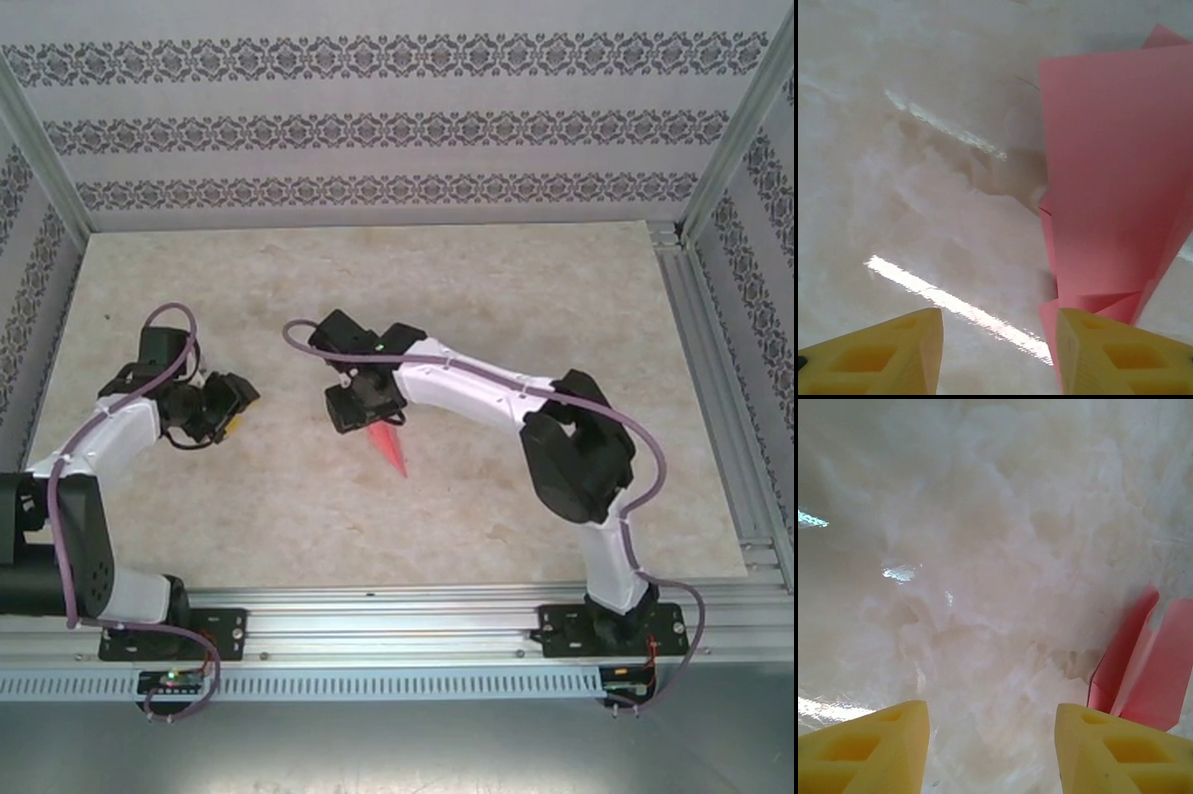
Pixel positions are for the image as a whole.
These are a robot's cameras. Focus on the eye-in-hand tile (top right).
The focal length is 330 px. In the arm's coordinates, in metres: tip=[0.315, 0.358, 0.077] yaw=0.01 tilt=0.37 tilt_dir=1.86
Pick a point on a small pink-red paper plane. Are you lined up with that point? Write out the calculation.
Small pink-red paper plane: at (1129, 165)
Spot straight below the gripper: (1013, 260)
Error right in the picture ≈ 0.052 m
Error up in the picture ≈ 0.046 m
Picture right, in the arm's axes = (cos(yaw), sin(yaw)) = (cos(0.01), sin(0.01)) = (1.000, 0.010)
Picture up, in the arm's axes = (-sin(yaw), cos(yaw)) = (-0.010, 1.000)
Move = error right × picture right + error up × picture up = 0.052 × (1.000, 0.010) + 0.046 × (-0.010, 1.000) = (0.052, 0.047) m
Target = tip + move = (0.315, 0.358) + (0.052, 0.047) = (0.367, 0.405) m
Length of the move = √(0.052² + 0.047²) = 0.070 m
Lined up (within 0.02 m)? 0.070 ≥ 0.02, so no
